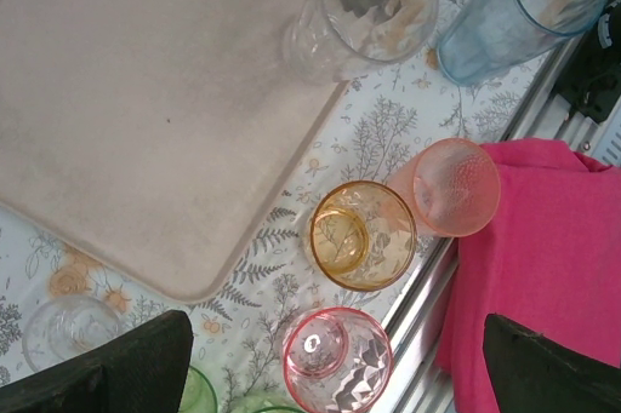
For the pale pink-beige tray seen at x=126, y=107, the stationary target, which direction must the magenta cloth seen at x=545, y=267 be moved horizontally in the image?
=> Left.
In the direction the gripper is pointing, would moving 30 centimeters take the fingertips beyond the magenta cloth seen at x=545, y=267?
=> Yes.
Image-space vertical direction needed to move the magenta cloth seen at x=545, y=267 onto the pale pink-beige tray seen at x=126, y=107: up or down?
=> Up.
